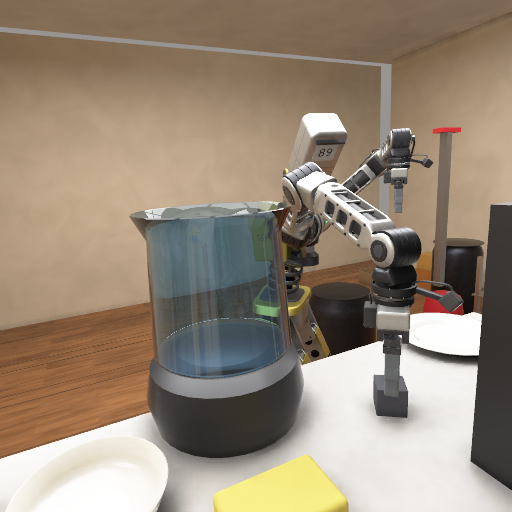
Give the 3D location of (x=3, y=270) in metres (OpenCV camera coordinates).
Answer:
(-2.433, 0.140, 3.532)

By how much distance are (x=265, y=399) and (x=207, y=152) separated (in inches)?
155.17

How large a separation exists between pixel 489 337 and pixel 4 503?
67.4cm

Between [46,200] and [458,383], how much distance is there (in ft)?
12.659

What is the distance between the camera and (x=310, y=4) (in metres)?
2.998

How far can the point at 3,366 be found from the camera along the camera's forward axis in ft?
9.386

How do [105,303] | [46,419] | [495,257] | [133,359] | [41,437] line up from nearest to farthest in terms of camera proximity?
[495,257] < [41,437] < [46,419] < [133,359] < [105,303]

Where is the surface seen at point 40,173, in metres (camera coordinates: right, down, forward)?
(-2.074, -0.794, 3.528)

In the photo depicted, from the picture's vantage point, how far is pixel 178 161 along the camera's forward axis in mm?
4066

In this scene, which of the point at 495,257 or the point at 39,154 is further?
the point at 39,154

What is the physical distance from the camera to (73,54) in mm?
3480

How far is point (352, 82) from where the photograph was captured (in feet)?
15.951

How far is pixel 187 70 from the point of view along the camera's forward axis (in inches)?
155.31

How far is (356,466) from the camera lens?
0.519m

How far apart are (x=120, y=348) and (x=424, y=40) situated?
4427 mm

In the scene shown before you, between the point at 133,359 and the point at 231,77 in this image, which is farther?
the point at 231,77

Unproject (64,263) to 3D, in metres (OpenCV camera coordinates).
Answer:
(-1.958, 0.077, 3.750)

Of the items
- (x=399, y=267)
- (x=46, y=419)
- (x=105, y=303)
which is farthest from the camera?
(x=105, y=303)

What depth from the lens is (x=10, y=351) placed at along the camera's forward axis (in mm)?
3120

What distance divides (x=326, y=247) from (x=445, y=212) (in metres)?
2.488

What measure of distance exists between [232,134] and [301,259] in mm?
3343

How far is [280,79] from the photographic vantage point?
441.9 centimetres

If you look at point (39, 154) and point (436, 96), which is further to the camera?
point (436, 96)
